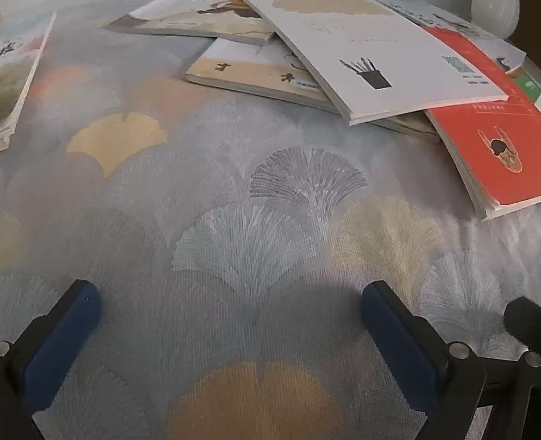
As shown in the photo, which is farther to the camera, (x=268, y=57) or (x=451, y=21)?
(x=451, y=21)

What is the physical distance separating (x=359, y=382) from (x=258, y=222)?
0.251 ft

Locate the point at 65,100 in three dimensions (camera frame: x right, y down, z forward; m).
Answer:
(-0.134, -0.078, 0.162)

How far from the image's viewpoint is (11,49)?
180 millimetres

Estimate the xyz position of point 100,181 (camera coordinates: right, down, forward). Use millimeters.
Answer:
(-81, -18, 132)

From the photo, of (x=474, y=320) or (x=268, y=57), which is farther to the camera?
(x=268, y=57)

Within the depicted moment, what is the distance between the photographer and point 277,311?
0.112m

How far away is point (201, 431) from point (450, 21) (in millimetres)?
527

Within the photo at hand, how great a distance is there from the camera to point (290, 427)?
0.090 meters

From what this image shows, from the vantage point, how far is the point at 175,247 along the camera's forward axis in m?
0.120

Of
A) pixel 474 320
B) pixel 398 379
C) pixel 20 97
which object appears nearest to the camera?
pixel 398 379

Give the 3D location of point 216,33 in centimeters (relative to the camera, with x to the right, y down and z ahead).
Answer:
(-3.9, -14.5, 21.1)

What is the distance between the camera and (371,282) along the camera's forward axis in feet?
0.402

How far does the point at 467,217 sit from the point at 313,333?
4.19 inches

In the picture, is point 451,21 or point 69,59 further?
point 451,21

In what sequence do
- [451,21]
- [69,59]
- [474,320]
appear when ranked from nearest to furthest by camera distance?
[474,320] < [69,59] < [451,21]

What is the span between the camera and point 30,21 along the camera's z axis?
27.6 centimetres

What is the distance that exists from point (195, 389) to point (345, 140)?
14.0 cm

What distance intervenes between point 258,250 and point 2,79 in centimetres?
22.4

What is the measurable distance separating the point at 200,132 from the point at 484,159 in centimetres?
16.2

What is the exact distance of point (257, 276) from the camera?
0.389 feet

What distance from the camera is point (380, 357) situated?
10.6 centimetres

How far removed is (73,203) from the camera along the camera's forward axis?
0.124 metres
